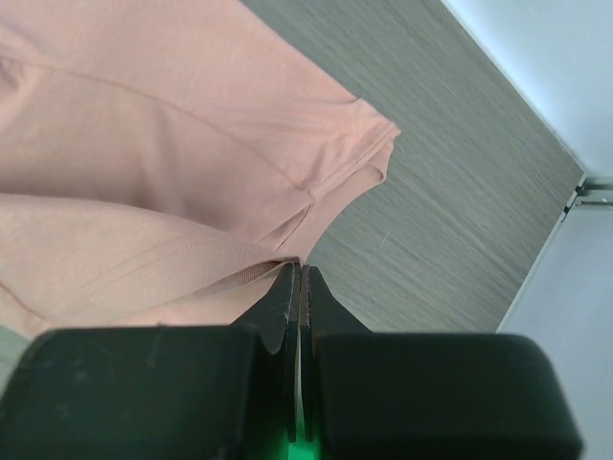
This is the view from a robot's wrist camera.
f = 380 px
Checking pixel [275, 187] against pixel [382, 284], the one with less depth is pixel [275, 187].
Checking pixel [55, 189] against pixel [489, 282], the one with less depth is pixel [55, 189].
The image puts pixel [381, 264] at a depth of 336 millimeters.
